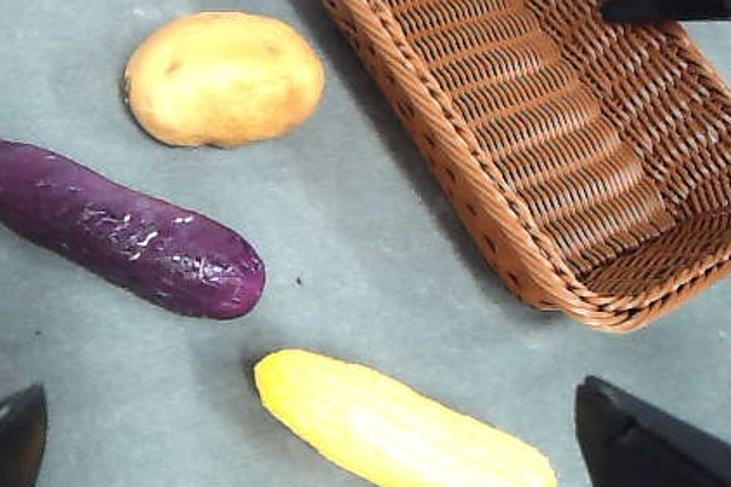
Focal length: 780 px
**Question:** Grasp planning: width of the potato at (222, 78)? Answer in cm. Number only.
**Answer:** 6.4

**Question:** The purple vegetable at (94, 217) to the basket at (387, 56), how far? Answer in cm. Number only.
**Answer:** 16.3

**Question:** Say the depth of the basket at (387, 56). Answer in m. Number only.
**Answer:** 0.383

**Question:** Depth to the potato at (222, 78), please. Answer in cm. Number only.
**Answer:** 35.6

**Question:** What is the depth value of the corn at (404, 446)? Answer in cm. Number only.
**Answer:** 30.7

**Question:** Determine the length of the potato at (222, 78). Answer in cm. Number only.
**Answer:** 9.6

